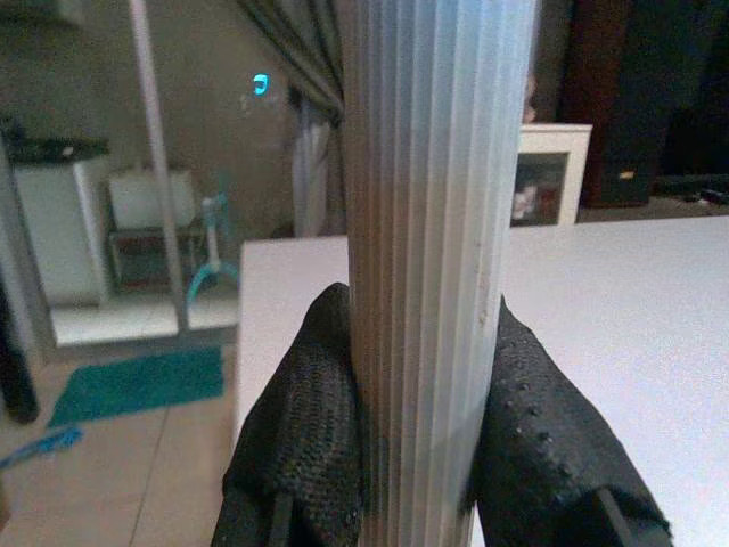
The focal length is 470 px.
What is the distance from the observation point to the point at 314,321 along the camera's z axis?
78 mm

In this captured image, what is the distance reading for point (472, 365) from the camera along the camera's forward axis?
6.1 centimetres

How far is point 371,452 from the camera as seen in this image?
0.068 meters

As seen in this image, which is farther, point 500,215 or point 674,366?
point 674,366

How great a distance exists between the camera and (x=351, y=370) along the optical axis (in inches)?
2.71

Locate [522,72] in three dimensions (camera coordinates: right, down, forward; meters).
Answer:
(0.019, -0.025, 0.057)

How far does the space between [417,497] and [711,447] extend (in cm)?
42.1

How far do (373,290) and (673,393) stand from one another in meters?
0.487

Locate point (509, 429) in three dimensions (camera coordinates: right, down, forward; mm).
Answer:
(19, 20, 61)

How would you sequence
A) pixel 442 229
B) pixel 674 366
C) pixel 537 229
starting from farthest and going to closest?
pixel 537 229
pixel 674 366
pixel 442 229

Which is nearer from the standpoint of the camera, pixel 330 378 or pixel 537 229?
pixel 330 378

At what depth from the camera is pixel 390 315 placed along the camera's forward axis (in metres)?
0.060

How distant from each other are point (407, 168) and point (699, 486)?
15.88 inches

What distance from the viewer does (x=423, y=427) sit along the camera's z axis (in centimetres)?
6.3

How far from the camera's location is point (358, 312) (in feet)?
0.209

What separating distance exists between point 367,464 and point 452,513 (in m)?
0.016

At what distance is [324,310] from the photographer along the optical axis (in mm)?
78

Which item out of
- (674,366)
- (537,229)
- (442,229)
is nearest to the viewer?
(442,229)

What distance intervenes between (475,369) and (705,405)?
47.8 centimetres

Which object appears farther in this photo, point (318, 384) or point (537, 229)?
point (537, 229)

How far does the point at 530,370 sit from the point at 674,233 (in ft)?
3.471

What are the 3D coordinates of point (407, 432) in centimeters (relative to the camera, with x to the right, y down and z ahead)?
(0.6, 2.2, 6.4)

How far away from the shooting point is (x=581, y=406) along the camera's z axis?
6.3cm
